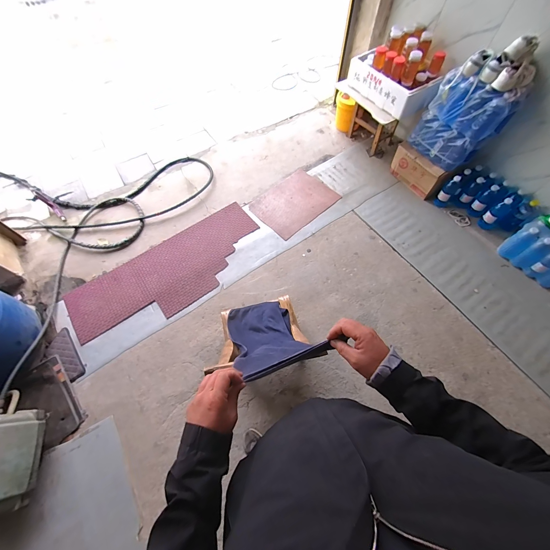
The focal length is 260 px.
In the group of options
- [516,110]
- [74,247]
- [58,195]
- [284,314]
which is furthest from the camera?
[58,195]

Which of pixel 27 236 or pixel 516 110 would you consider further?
pixel 27 236

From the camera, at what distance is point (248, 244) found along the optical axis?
1890mm

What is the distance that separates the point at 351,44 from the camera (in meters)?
2.14

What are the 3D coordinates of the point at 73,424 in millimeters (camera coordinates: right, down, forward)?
(-1055, 783, 1358)

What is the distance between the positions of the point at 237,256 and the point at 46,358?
128.2cm

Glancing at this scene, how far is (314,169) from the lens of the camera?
7.469 ft

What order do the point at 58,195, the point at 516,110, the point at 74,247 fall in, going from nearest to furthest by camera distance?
the point at 516,110 → the point at 74,247 → the point at 58,195

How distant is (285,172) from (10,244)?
6.740 ft

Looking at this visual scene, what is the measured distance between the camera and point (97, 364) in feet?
5.00

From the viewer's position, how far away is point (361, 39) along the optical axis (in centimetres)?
206.2

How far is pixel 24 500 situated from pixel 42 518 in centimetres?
14.3

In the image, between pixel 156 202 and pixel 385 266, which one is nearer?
pixel 385 266

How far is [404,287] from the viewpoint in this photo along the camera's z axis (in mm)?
1717

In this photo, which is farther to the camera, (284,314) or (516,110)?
(516,110)

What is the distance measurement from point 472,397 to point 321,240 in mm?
1246

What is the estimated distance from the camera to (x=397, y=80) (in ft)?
5.91

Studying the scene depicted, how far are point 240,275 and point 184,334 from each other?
1.713 ft

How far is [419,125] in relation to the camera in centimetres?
186.4

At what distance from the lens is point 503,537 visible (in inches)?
7.21

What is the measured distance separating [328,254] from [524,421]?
1.31m

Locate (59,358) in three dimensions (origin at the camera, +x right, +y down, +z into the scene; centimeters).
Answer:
(-124.8, 48.1, 150.0)

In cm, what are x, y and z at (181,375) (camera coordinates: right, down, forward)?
(-54.4, 58.4, 150.4)
